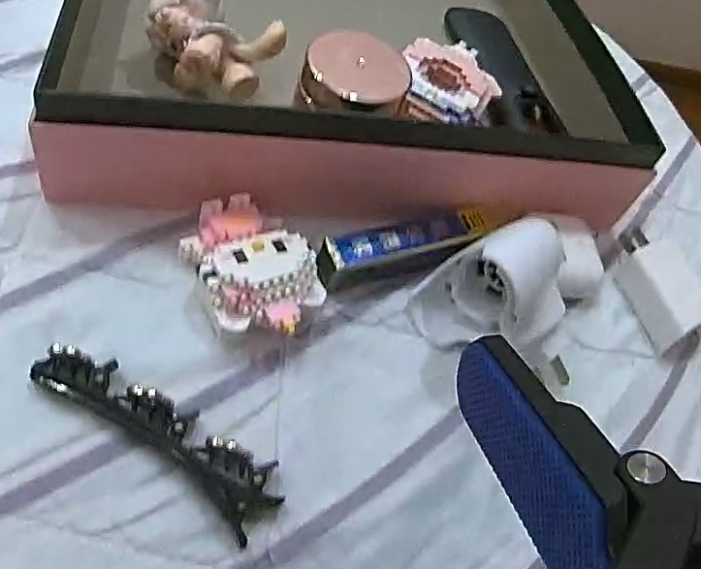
<question>how far away is the pink block cat at (254,273) from the camera in this shot
Tell me briefly.</question>
<answer>About 206 mm.</answer>
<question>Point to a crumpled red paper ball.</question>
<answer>I can't see the crumpled red paper ball here.</answer>
<question>Quick one: depth of the point at (192,180)? Tell me briefly.</question>
<answer>It's 224 mm away.</answer>
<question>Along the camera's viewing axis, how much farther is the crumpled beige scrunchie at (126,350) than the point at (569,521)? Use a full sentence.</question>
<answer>I don't see the crumpled beige scrunchie anywhere in the frame.</answer>
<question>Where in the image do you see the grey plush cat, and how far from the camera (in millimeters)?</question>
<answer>The camera can't see the grey plush cat from here.</answer>
<question>Can you tell how far the point at (13,145) is from the camera? Tell me briefly.</question>
<answer>Looks like 228 mm.</answer>
<question>If you measured from the camera, how much farther would the point at (651,14) be than the pink round tin at (351,70)? Tell me briefly.</question>
<answer>By about 1365 mm.</answer>
